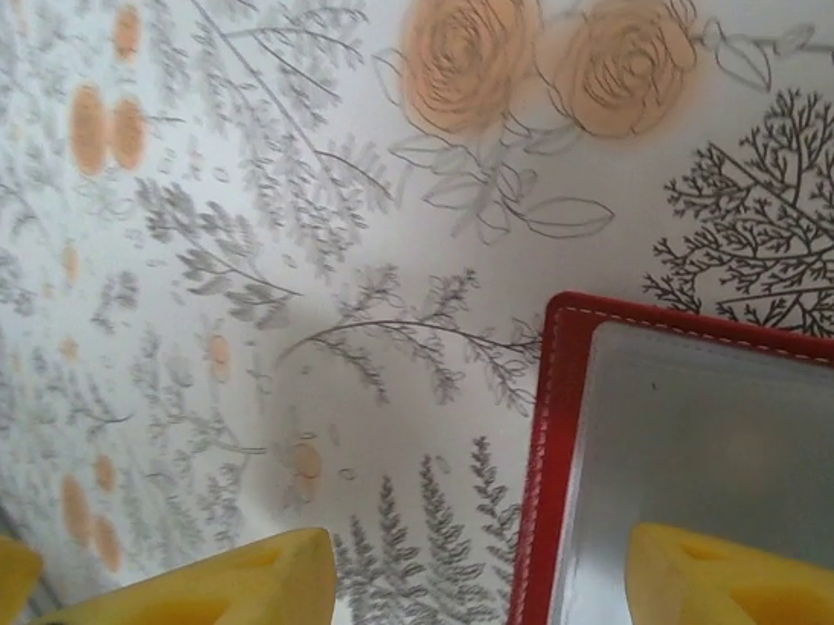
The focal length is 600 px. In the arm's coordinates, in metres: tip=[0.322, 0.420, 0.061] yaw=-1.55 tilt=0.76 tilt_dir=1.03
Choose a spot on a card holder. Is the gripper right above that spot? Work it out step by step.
Card holder: pixel (549, 464)
Where the gripper would land: (586, 492)
Error right in the image ≈ -0.008 m
Error up in the image ≈ 0.004 m
Image right, in the arm's axes = (cos(yaw), sin(yaw)) = (cos(-1.55), sin(-1.55)) = (0.021, -1.000)
Image up, in the arm's axes = (-sin(yaw), cos(yaw)) = (1.000, 0.021)
Move = error right * image right + error up * image up = -0.008 * (0.021, -1.000) + 0.004 * (1.000, 0.021) = (0.004, 0.008) m
Goal = tip + move = (0.322, 0.420) + (0.004, 0.008) = (0.326, 0.428) m
Length of the move = sqrt(0.004^2 + 0.008^2) = 0.009 m
Lined up (within 0.02 m)? 0.009 < 0.02, so yes
